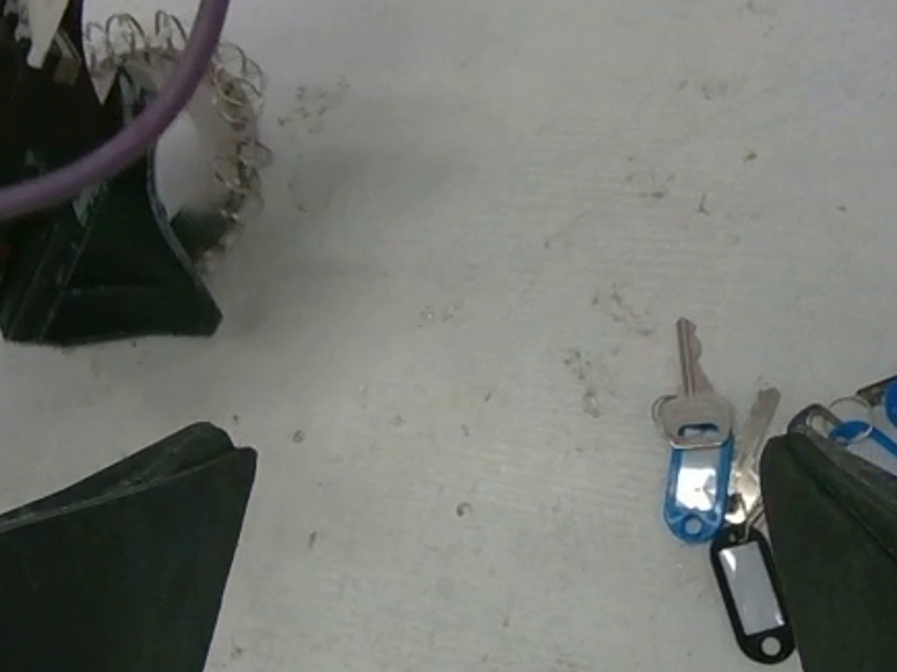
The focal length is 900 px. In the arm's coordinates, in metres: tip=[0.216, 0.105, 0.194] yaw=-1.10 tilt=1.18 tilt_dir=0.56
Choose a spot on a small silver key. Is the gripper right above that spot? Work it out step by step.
Small silver key: at (691, 414)
Where the gripper would land: (617, 532)
Gap right in the picture ≈ 0.029 m
Gap up in the picture ≈ 0.042 m
Picture right, in the arm's axes = (cos(yaw), sin(yaw)) = (cos(-1.10), sin(-1.10)) = (0.454, -0.891)
Picture up, in the arm's axes = (-sin(yaw), cos(yaw)) = (0.891, 0.454)
Move = gap right × picture right + gap up × picture up = 0.029 × (0.454, -0.891) + 0.042 × (0.891, 0.454) = (0.051, -0.007) m
Target = tip + move = (0.216, 0.105) + (0.051, -0.007) = (0.267, 0.098) m
Distance to move = √(0.051² + (-0.007)²) = 0.051 m
Lined up (within 0.02 m)? 0.051 ≥ 0.02, so no
